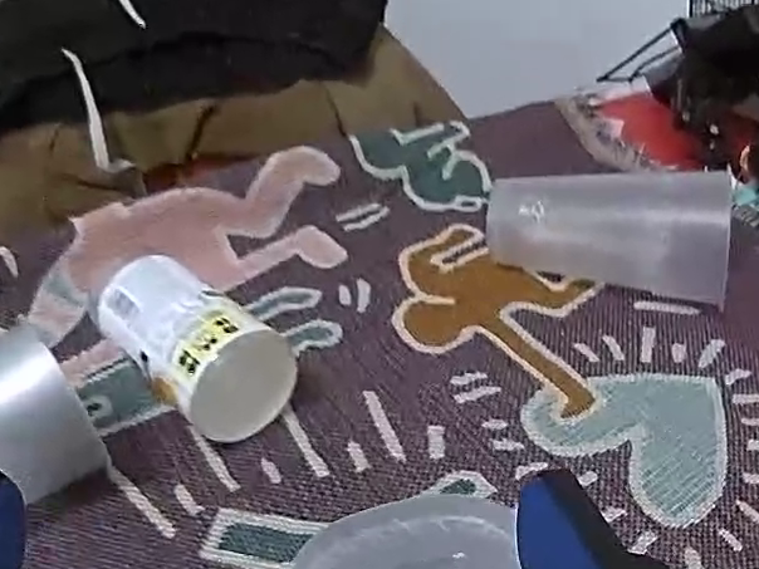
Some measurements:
### Trimming the picture from its left side, which would disappear sooner: the white printed paper cup @ x=199, y=347 or the frosted translucent cup @ x=652, y=233?
The white printed paper cup

### With pixel columns counted from the left edge, is the centre column minus the frosted translucent cup @ x=652, y=233's column negative or positive?
Negative

